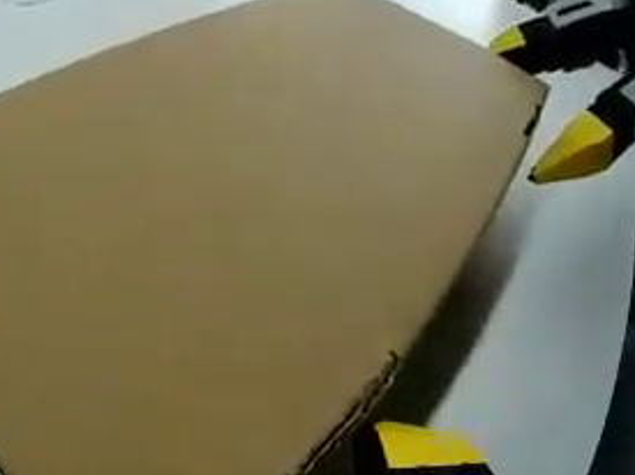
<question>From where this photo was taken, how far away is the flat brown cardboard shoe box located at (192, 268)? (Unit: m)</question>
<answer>0.11 m</answer>
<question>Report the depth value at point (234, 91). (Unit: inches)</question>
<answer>6 in</answer>
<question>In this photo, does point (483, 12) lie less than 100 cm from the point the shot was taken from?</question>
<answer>yes</answer>
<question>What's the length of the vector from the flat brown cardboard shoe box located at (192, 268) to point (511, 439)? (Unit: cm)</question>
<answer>19 cm</answer>
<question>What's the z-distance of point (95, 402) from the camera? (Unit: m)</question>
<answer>0.08 m</answer>
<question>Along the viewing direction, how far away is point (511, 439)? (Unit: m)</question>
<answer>0.21 m</answer>
